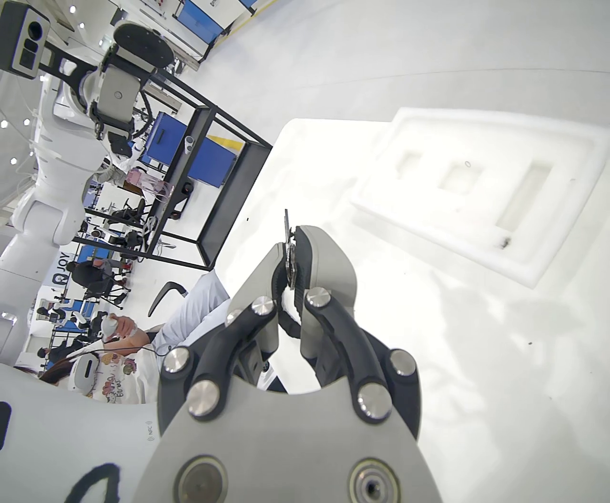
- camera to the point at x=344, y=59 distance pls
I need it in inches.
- 63.9 inches
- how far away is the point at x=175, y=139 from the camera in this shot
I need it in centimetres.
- 194.6 centimetres
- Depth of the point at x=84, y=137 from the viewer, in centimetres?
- 37.8 centimetres
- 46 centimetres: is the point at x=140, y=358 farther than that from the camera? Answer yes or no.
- yes
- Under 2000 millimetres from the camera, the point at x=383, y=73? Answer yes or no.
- yes
